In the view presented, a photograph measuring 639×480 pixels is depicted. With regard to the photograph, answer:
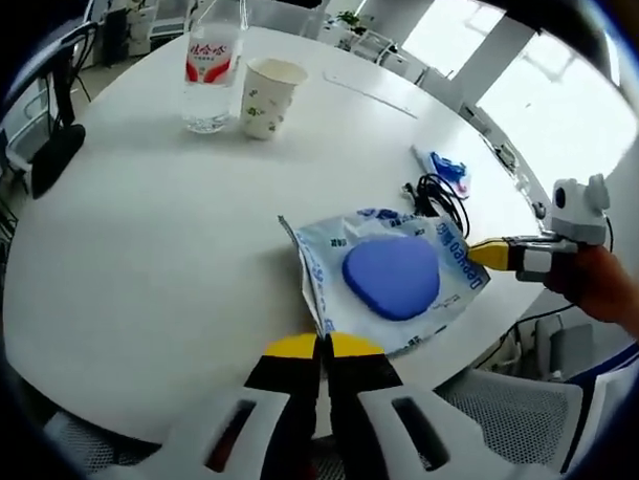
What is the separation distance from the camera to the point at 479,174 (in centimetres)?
51.8

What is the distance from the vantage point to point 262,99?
17.3cm

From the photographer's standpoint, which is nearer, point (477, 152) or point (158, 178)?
point (158, 178)

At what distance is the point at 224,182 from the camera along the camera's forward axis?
0.178m

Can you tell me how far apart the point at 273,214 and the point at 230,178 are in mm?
53

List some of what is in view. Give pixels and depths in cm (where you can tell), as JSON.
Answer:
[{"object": "white table", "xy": [150, 259], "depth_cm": 12.4}, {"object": "water bottle", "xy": [212, 68]}, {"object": "blue-print plastic pouch", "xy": [324, 261], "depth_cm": 16.7}]

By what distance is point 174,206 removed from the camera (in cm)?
14.9

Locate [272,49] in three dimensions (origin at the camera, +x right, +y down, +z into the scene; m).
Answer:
(-0.131, -0.515, 0.425)

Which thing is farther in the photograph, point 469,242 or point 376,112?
point 376,112

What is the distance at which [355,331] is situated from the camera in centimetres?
14.1

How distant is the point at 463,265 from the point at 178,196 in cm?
28.2

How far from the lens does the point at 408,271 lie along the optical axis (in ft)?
0.599

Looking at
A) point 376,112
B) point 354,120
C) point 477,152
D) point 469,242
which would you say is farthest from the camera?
point 477,152

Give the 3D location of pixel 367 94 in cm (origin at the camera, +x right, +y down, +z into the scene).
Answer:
(11.3, -34.9, 44.1)

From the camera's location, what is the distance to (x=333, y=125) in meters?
0.295

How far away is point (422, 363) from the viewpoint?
0.164 m

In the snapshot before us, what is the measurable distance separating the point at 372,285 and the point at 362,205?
0.095 meters

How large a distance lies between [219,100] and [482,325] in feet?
1.332
